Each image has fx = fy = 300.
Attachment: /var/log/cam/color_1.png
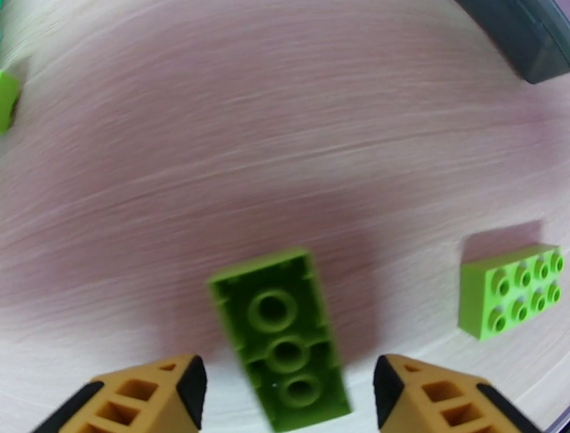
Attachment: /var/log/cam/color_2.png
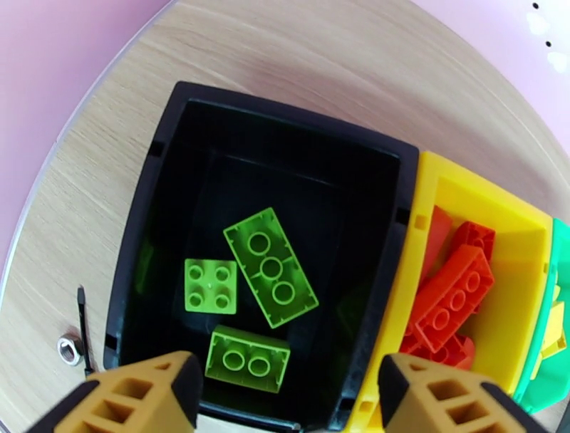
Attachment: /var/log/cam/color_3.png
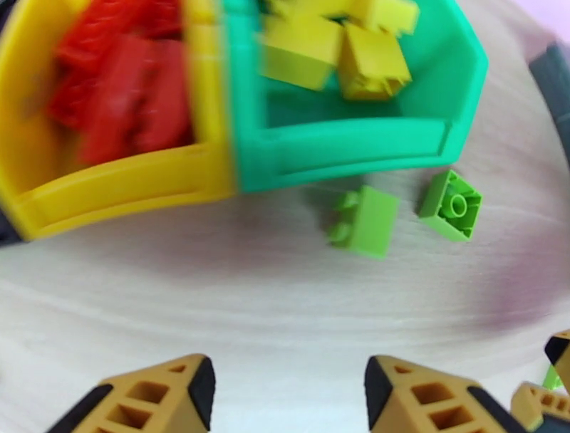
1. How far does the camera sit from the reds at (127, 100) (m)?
~0.114 metres
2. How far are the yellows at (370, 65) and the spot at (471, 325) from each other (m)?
~0.185 metres
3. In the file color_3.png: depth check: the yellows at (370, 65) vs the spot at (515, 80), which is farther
The spot at (515, 80)
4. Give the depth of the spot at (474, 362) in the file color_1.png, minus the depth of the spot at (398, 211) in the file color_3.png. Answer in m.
-0.054 metres
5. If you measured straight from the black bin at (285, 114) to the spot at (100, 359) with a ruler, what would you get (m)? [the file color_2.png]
~0.219 metres
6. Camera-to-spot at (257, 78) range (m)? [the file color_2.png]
~0.206 metres
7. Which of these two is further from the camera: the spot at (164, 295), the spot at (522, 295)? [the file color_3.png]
The spot at (522, 295)
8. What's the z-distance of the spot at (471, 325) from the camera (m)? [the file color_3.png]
~0.175 metres
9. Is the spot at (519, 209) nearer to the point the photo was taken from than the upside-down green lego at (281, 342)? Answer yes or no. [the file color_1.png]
No
